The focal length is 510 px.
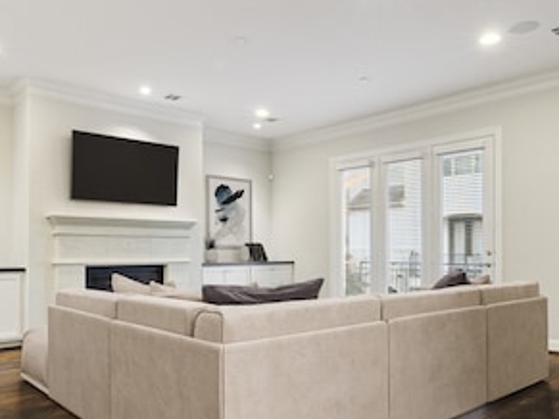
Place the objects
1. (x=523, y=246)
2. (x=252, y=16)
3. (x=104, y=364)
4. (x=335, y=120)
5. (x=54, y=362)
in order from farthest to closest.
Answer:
(x=335, y=120) > (x=523, y=246) > (x=252, y=16) > (x=54, y=362) > (x=104, y=364)

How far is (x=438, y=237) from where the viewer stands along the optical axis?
239 inches

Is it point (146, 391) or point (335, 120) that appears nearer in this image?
point (146, 391)

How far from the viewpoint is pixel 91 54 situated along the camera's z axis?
15.6 feet

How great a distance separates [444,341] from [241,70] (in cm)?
338

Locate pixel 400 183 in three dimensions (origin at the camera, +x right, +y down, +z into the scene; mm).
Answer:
(1539, -299, 6564)

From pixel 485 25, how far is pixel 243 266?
4.33m

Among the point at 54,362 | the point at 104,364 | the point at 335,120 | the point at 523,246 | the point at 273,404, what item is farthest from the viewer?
the point at 335,120

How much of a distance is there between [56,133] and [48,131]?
0.08 meters

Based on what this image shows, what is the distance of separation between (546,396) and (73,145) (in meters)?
5.06

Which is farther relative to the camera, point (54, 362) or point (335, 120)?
point (335, 120)

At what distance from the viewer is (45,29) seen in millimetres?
4251

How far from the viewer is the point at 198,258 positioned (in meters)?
6.64

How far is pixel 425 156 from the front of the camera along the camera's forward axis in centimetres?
628

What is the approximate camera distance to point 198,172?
675 centimetres

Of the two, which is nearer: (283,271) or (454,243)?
(454,243)

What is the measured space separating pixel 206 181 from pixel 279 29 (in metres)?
3.59

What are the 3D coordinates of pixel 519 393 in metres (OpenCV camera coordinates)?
(1.73, 1.34, 3.57)

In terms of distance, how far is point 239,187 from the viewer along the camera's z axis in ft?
25.8

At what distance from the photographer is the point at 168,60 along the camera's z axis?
4.91 meters

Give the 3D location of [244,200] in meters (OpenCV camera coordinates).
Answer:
(-0.54, -0.10, 7.92)

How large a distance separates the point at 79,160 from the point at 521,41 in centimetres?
450

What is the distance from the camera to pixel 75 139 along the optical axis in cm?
562
